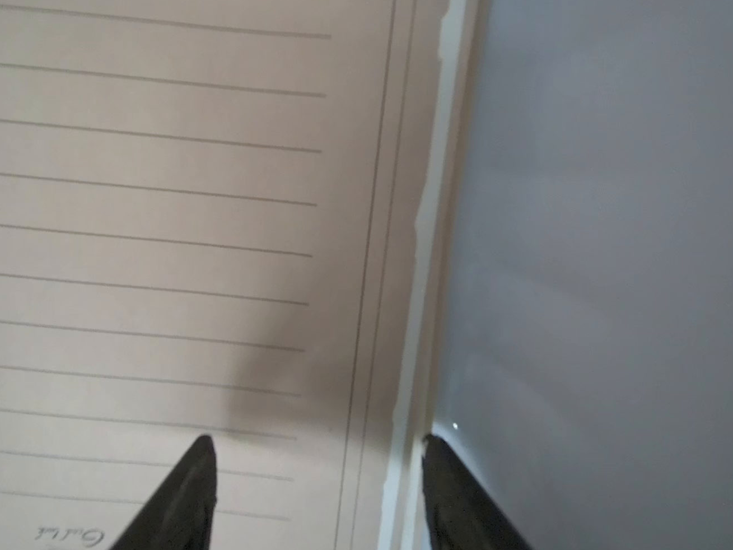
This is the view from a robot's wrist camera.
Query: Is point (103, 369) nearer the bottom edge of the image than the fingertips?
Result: no
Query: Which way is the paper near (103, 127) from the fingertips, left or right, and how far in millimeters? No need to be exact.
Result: left: 51
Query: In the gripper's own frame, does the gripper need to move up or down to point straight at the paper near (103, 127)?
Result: up
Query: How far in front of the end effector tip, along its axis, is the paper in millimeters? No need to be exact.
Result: 27
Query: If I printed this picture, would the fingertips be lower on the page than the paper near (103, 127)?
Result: yes
